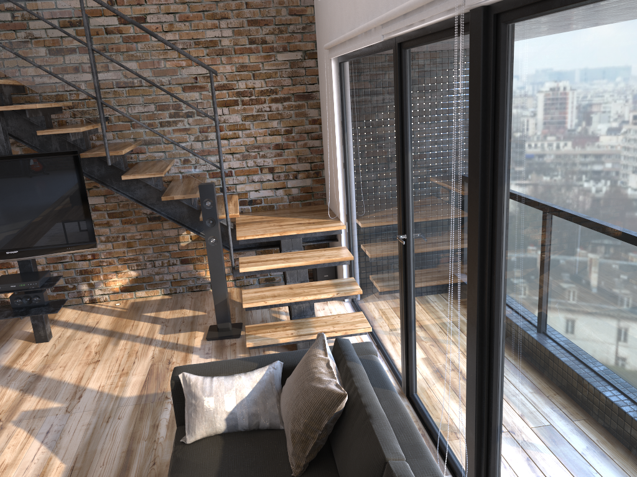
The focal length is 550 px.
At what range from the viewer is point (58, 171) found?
3974 millimetres

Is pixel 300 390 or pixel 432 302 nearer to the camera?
pixel 300 390

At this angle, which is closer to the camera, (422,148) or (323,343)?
(323,343)

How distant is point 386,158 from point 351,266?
162 cm

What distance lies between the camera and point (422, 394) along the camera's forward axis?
3106 millimetres

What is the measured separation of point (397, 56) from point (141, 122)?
204 centimetres

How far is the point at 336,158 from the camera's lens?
4.53m

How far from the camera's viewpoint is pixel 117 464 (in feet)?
9.49

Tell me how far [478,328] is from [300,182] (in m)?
3.35

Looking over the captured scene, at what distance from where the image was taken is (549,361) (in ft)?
5.62

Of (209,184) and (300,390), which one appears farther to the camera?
(209,184)

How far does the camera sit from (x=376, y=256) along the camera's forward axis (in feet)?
12.5

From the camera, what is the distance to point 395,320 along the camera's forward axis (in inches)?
137

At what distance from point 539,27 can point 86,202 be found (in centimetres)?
343

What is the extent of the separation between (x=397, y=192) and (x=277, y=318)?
195 centimetres

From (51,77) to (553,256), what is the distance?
354cm

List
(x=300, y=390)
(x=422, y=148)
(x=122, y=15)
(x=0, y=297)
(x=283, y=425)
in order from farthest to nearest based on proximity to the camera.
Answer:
(x=0, y=297), (x=122, y=15), (x=422, y=148), (x=283, y=425), (x=300, y=390)

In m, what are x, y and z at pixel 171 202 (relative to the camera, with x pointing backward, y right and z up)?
(-4.64, -1.24, 0.38)

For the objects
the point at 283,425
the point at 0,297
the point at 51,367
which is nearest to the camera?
the point at 283,425

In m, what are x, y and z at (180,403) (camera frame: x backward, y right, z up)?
(-2.57, -0.64, -0.73)

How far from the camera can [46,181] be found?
3983 millimetres

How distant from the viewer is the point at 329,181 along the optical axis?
461 cm

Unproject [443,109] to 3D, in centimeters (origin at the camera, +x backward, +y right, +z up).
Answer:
(-236, 53, 59)
